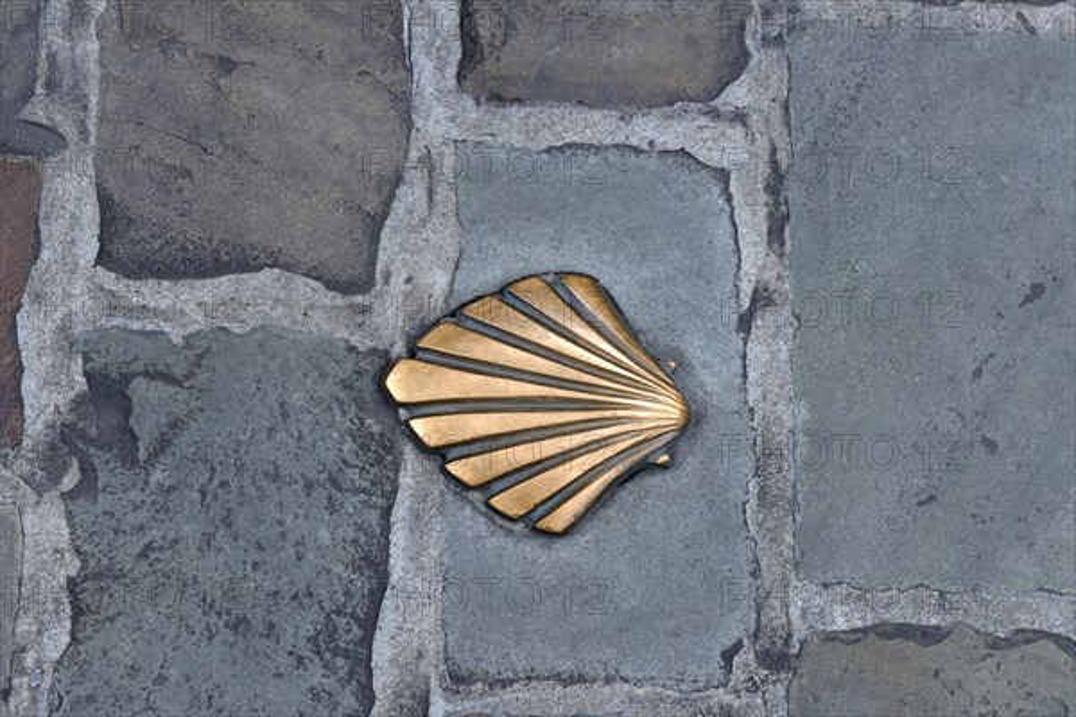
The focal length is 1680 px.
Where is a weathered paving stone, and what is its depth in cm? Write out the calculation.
Location: (935, 309)
Endpoints: (919, 29), (940, 588)
Span in the image = sqrt((940 - 919)**2 + (588 - 29)**2) = 559 px
Actual span ~ 18.3 cm
Distance from the camera = focal length * actual span / span in the image = 1680 * 18.3 / 559 = 55.0 cm
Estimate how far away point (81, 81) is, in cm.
53.0
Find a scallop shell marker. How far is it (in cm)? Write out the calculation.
Location: (538, 400)
Endpoints: (391, 371), (682, 425)
Span in the image = sqrt((682 - 391)**2 + (425 - 371)**2) = 296 px
Actual span ~ 9.4 cm
Distance from the camera = focal length * actual span / span in the image = 1680 * 9.4 / 296 = 53.4 cm
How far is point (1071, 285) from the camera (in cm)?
55.4
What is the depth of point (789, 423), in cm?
54.3
